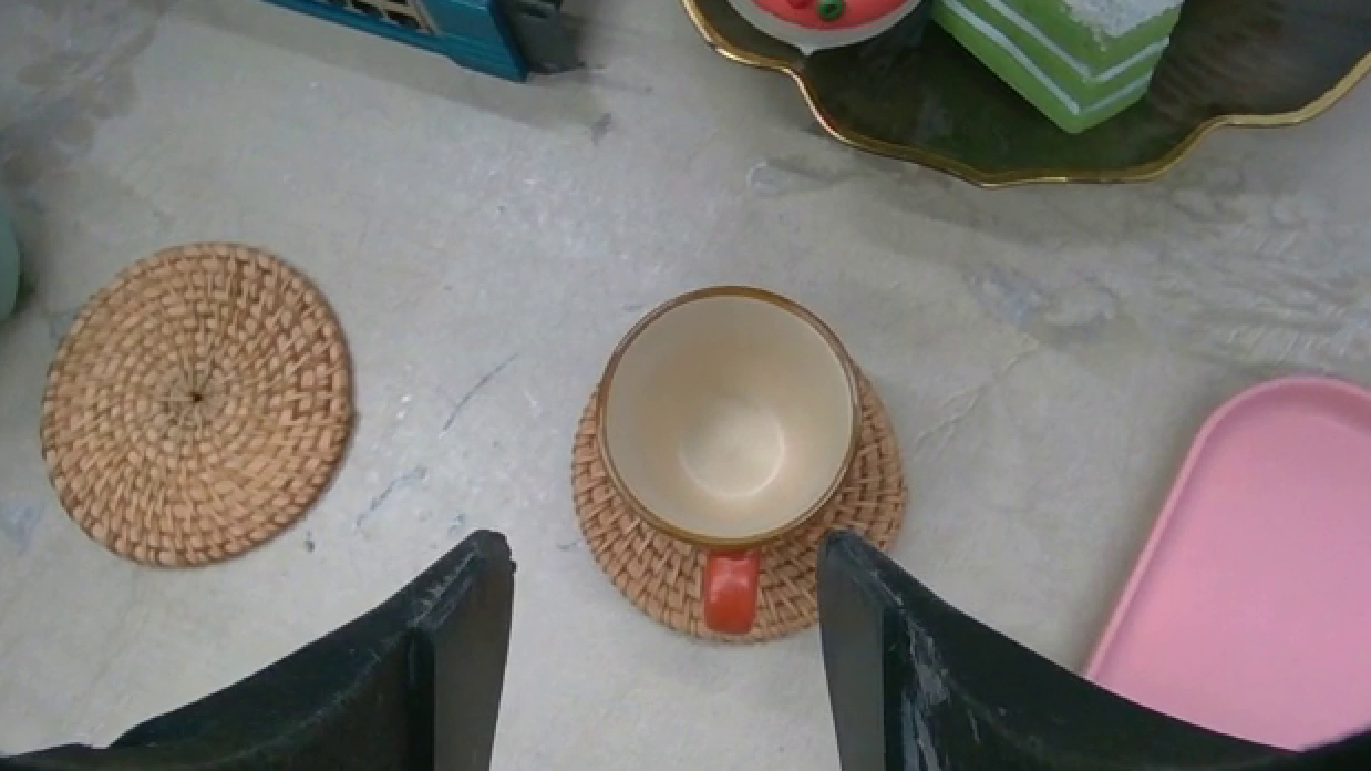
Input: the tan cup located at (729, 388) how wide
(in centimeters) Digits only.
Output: 6.2
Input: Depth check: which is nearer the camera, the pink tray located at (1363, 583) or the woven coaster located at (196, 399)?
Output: pink tray
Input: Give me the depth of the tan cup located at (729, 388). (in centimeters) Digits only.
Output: 24.5
